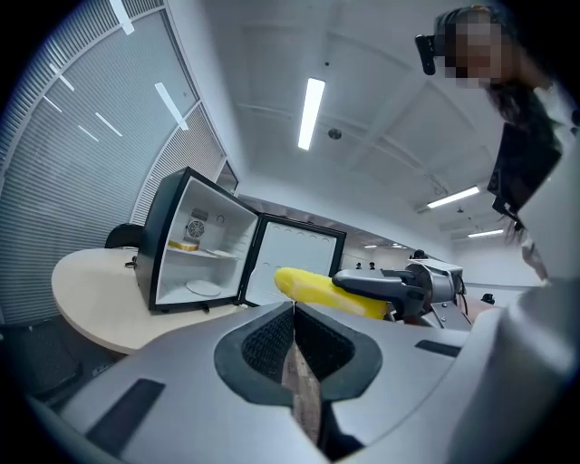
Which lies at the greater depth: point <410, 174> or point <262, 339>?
point <410, 174>
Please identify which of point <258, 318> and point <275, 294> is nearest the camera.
point <258, 318>
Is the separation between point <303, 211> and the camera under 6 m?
Yes.
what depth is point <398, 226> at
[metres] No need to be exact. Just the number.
3.2
